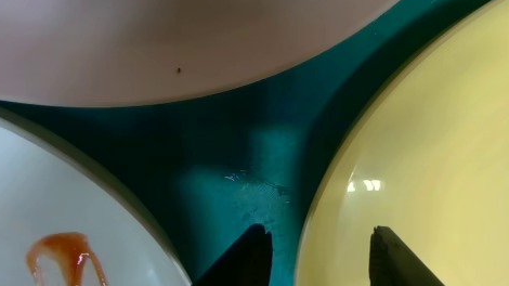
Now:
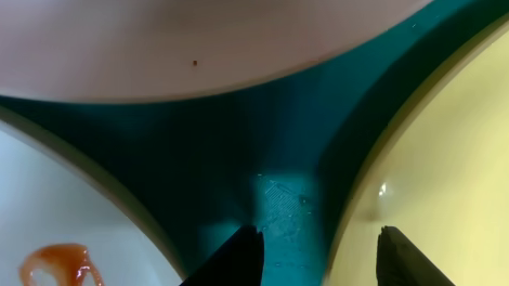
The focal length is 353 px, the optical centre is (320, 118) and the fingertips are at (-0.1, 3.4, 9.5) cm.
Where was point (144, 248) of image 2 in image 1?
[140, 237]
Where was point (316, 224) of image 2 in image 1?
[293, 212]
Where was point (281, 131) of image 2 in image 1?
[259, 129]
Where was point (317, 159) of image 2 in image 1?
[293, 153]
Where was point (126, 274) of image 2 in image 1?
[122, 260]
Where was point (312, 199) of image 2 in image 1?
[289, 189]
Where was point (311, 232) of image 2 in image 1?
[289, 219]
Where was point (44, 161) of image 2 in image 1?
[44, 156]
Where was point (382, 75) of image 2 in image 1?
[348, 78]
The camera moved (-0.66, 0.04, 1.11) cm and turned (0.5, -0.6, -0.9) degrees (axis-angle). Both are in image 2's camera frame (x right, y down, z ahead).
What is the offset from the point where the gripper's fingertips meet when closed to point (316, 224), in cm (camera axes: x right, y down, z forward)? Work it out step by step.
Match in image 1: (293, 212)
Lens distortion: small
Corrected for the turn = (293, 212) rotated by (-0.5, 0.6, 0.9) degrees = (295, 215)
Shift in x = 295 - 316 = -21 px
Pixels from centre = 295 - 320 = -25 px
Depth = (focal length * move right - pixels from centre * move ahead) / shift = (353 * (-0.66) - (-25) * 1.11) / (-21) = (-232.98 - (-27.75)) / (-21) = -205.23 / (-21) = 9.8 cm
Right of the camera = (x - centre x) * depth / focal length = (316 - 320) * 9.8 / 353 = -0.1 cm
Down from the camera = (y - centre y) * depth / focal length = (224 - 118) * 9.8 / 353 = 2.9 cm
From the fingertips = (right, down, depth) - fingertips = (-0.1, 2.9, 9.8) - (-0.1, 3.4, 9.5) = (0.0, -0.5, 0.3) cm
Between the fingers? yes
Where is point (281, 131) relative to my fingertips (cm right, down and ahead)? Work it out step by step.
Match in image 1: (259, 129)
Lens distortion: small
Corrected for the turn = (259, 129) rotated by (-0.5, 0.6, 0.9) degrees = (263, 131)
Shift in x = 263 - 281 = -18 px
Pixels from centre = 263 - 320 = -57 px
Depth = (focal length * move right - pixels from centre * move ahead) / shift = (353 * (-0.66) - (-57) * 1.11) / (-18) = (-232.98 - (-63.27)) / (-18) = -169.71 / (-18) = 9.4 cm
Right of the camera = (x - centre x) * depth / focal length = (281 - 320) * 9.4 / 353 = -1.0 cm
Down from the camera = (y - centre y) * depth / focal length = (131 - 118) * 9.4 / 353 = 0.3 cm
From the fingertips = (right, down, depth) - fingertips = (-1.0, 0.3, 9.4) - (-0.1, 3.4, 9.5) = (-0.9, -3.1, -0.1) cm
Between the fingers? no
